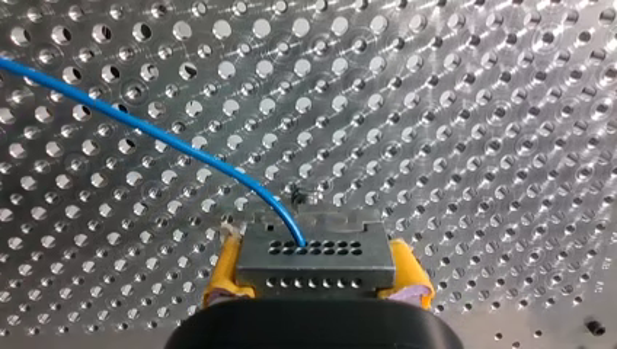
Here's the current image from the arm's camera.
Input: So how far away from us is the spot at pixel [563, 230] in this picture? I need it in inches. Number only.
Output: 11.3
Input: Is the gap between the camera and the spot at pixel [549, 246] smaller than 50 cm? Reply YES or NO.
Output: YES
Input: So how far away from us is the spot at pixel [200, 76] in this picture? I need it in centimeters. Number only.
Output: 23.4
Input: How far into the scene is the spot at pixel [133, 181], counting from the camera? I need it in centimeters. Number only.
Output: 25.8
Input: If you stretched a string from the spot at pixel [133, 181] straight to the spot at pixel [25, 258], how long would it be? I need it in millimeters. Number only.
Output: 91
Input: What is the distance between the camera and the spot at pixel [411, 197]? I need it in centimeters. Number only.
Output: 27.1
